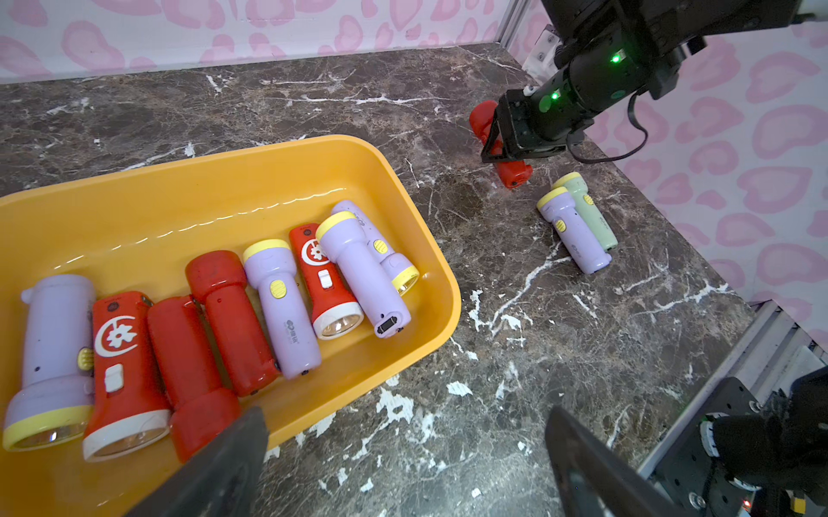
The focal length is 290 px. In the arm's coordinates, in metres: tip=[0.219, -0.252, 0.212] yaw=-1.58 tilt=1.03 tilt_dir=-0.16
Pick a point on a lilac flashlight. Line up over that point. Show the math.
Lilac flashlight: at (340, 235)
Going straight down, the gripper lands at: (352, 435)
Offset right in the image ≈ -0.031 m
Offset up in the image ≈ 0.156 m
Image right, in the arm's axes = (cos(yaw), sin(yaw)) = (cos(-1.58), sin(-1.58)) = (-0.009, -1.000)
Image up, in the arm's axes = (-sin(yaw), cos(yaw)) = (1.000, -0.009)
Move = offset right × image right + offset up × image up = -0.031 × (-0.009, -1.000) + 0.156 × (1.000, -0.009) = (0.156, 0.030) m
New position = tip + move = (0.219, -0.252) + (0.156, 0.030) = (0.375, -0.222) m
Distance to move = √(0.156² + 0.030²) = 0.159 m
Lined up already (within 0.02 m)? 0.159 ≥ 0.02, so no
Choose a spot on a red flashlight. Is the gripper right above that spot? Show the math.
Red flashlight: at (217, 278)
Going straight down, the gripper lands at: (352, 435)
Offset right in the image ≈ -0.131 m
Offset up in the image ≈ 0.110 m
Image right, in the arm's axes = (cos(yaw), sin(yaw)) = (cos(-1.58), sin(-1.58)) = (-0.009, -1.000)
Image up, in the arm's axes = (-sin(yaw), cos(yaw)) = (1.000, -0.009)
Move = offset right × image right + offset up × image up = -0.131 × (-0.009, -1.000) + 0.110 × (1.000, -0.009) = (0.111, 0.130) m
New position = tip + move = (0.219, -0.252) + (0.111, 0.130) = (0.330, -0.122) m
Distance to move = √(0.111² + 0.130²) = 0.171 m
Lined up (within 0.02 m)? 0.171 ≥ 0.02, so no
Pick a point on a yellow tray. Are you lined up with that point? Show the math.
Yellow tray: at (119, 228)
Going straight down, the gripper lands at: (352, 435)
Offset right in the image ≈ -0.238 m
Offset up in the image ≈ 0.159 m
Image right, in the arm's axes = (cos(yaw), sin(yaw)) = (cos(-1.58), sin(-1.58)) = (-0.009, -1.000)
Image up, in the arm's axes = (-sin(yaw), cos(yaw)) = (1.000, -0.009)
Move = offset right × image right + offset up × image up = -0.238 × (-0.009, -1.000) + 0.159 × (1.000, -0.009) = (0.161, 0.237) m
New position = tip + move = (0.219, -0.252) + (0.161, 0.237) = (0.380, -0.015) m
Distance to move = √(0.161² + 0.237²) = 0.287 m
Lined up (within 0.02 m)? 0.287 ≥ 0.02, so no
